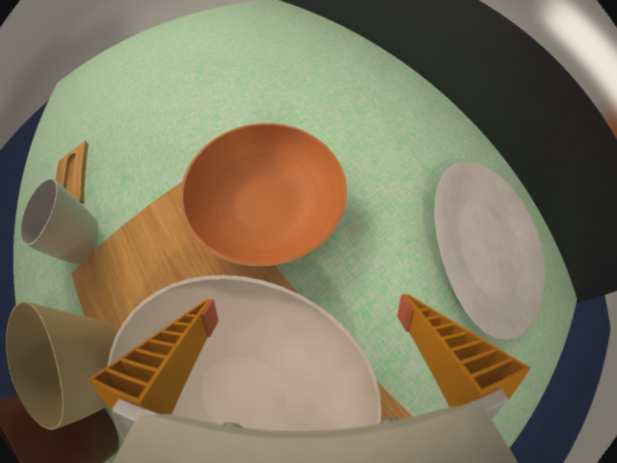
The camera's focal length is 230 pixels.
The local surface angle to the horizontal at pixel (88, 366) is 88 deg.
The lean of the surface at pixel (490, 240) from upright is 90 deg.
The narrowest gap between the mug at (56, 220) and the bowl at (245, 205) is 13.1 centimeters.
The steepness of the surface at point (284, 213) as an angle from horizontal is 0 deg.
